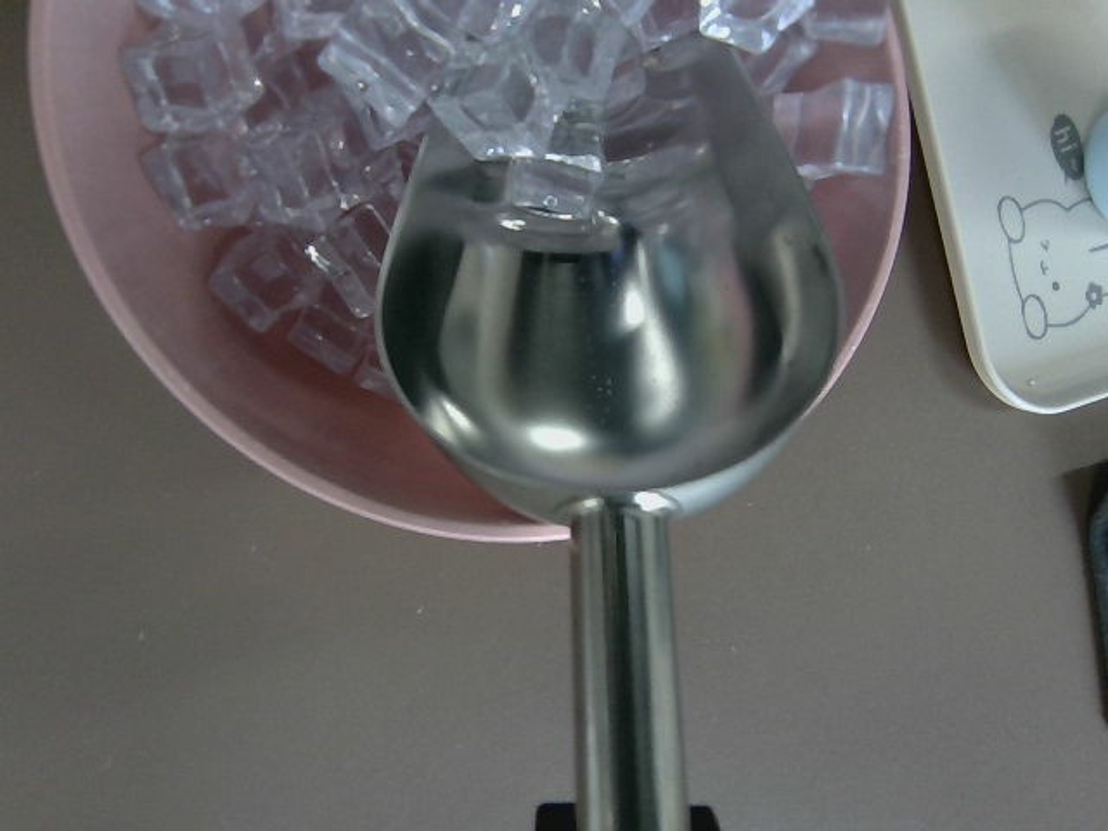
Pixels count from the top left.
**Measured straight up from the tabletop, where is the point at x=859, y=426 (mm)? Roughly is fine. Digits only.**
0

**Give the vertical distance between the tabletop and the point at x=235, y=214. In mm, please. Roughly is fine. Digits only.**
52

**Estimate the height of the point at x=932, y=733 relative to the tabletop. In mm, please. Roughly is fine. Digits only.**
0

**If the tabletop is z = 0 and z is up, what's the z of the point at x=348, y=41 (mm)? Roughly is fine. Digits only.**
80

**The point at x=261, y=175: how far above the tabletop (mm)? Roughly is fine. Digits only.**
55

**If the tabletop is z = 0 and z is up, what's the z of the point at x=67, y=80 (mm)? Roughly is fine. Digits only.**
83

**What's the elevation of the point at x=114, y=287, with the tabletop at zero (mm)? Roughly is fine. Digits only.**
96

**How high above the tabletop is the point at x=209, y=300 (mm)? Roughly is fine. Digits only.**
52

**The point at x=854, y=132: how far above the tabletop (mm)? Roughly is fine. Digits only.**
85

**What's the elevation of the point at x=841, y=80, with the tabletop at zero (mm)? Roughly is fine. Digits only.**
85

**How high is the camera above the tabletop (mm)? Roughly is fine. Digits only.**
271

